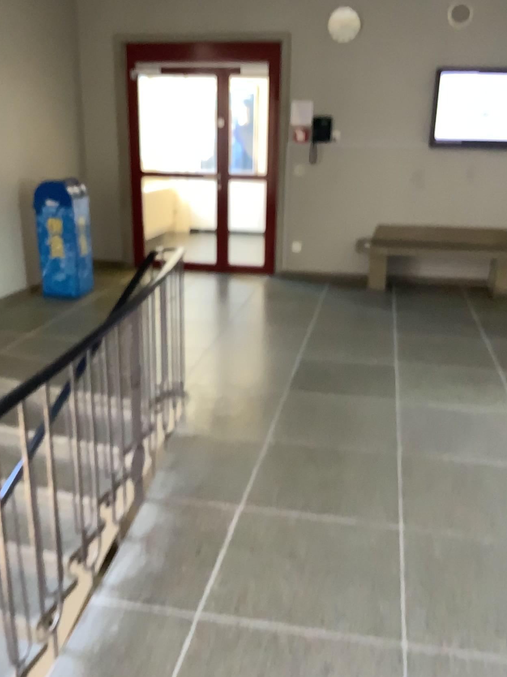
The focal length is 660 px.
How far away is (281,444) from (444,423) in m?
0.98

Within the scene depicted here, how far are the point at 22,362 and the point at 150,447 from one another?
1418mm

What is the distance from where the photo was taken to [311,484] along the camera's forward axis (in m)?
3.08

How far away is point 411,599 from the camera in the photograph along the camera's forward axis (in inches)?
91.5

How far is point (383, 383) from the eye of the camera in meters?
4.26

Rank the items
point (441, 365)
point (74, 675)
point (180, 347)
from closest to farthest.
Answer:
point (74, 675) < point (180, 347) < point (441, 365)

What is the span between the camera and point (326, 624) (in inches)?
86.8

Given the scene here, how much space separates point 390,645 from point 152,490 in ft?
4.26

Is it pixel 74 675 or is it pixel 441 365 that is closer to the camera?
pixel 74 675

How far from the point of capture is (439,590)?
2.37m

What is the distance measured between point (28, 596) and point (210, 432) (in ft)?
3.95

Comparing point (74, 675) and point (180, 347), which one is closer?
point (74, 675)

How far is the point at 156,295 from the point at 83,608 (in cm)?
178

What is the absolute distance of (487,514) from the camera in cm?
284

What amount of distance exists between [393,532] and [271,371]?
1889 mm

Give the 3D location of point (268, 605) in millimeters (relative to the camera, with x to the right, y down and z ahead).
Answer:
(53, 926, 2279)

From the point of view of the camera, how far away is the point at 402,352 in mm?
4761

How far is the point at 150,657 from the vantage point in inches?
80.7

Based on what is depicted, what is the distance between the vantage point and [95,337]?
237cm

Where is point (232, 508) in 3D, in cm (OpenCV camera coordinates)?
(-9, 74, 287)

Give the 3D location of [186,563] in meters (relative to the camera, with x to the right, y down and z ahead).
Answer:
(-0.25, 0.86, 2.50)

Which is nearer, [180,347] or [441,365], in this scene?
[180,347]

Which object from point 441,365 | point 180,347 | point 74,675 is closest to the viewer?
point 74,675
